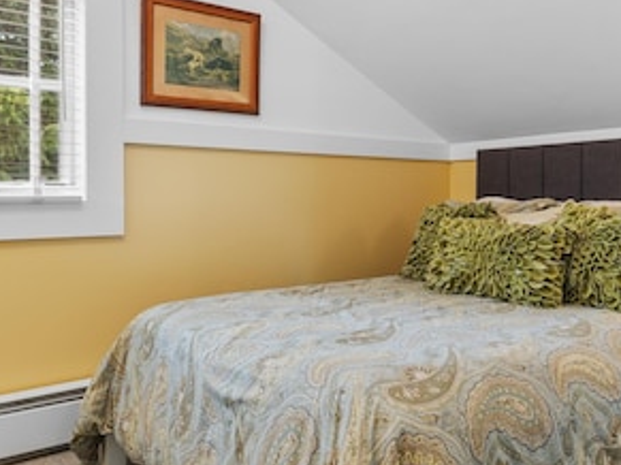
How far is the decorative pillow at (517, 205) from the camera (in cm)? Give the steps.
Edge pixels: (475, 202), (559, 204)
True size ≈ 37.5 cm
Size in the image = √((559 - 475)² + (204 - 202)²) = 84 px
Focal length ≈ 610 px
Distance from the camera = focal length × true size / size in the image = 610 × 37.5 / 84 = 272.3 cm
